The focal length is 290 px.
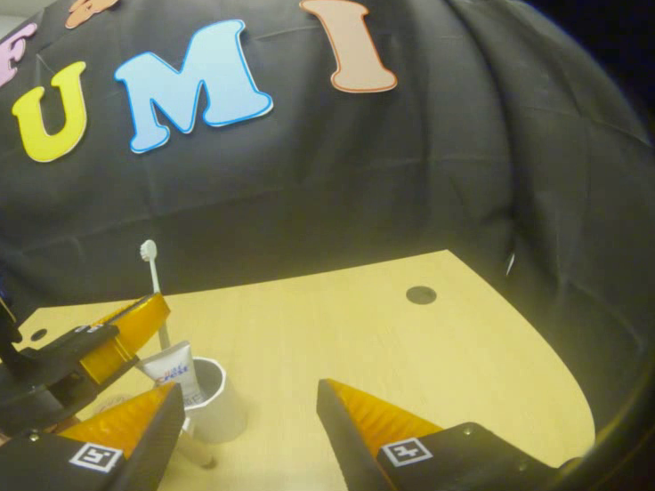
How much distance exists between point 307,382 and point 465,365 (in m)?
0.212

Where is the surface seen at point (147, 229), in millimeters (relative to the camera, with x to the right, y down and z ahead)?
(-415, -54, 595)

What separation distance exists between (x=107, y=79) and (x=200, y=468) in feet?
2.787

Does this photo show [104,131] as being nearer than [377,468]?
No

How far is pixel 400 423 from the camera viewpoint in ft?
0.310

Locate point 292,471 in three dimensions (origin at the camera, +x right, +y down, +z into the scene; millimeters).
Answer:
(-14, 239, 198)

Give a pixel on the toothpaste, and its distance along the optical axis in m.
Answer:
[171, 371], 0.183 m

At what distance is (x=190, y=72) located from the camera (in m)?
0.477

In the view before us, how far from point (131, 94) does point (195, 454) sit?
0.753 m

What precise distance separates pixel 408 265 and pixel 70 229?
84.5 centimetres

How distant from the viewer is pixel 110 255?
1.974 ft

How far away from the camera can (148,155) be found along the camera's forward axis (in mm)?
533

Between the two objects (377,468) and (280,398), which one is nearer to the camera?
(377,468)

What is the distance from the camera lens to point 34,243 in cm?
54.0

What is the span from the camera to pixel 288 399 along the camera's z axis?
29.4cm

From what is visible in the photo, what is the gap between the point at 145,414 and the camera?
84mm

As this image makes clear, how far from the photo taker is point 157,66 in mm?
454

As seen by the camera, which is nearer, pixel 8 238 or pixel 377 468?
pixel 377 468

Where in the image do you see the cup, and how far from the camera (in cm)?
(219,399), 21.0 cm
